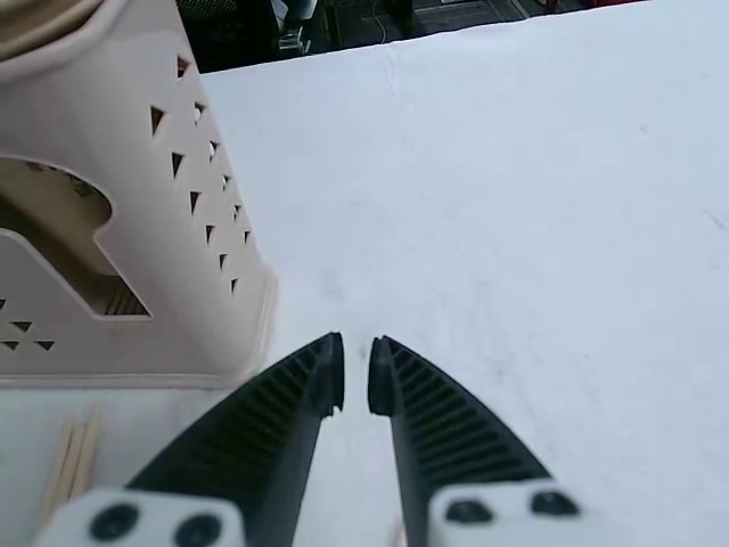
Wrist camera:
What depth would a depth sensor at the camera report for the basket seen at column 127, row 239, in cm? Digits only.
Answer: 15.4
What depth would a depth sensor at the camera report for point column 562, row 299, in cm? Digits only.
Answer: 25.3
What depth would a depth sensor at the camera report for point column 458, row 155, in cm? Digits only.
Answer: 32.4
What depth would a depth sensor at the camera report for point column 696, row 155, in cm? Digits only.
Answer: 31.0
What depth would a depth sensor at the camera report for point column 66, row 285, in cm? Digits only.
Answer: 17.3
